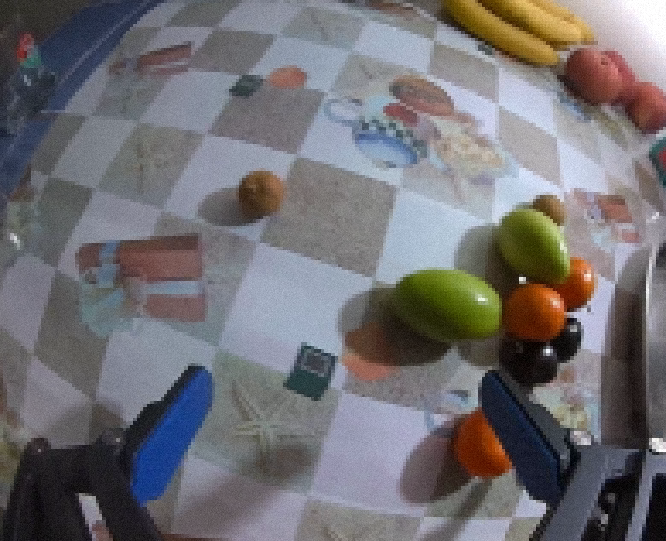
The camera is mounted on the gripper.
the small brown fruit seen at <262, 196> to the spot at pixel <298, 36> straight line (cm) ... 18.1
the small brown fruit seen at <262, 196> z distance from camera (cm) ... 16.2
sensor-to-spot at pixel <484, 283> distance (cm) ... 14.9
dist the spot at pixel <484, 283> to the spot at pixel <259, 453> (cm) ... 14.4
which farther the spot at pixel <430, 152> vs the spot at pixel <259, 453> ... spot at pixel <430, 152>
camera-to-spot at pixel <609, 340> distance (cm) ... 17.6
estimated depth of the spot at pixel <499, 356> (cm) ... 16.8
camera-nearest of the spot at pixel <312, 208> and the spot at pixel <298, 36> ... spot at pixel <312, 208>
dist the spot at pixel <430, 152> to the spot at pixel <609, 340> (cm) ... 20.2
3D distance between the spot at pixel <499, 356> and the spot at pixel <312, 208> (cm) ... 14.2
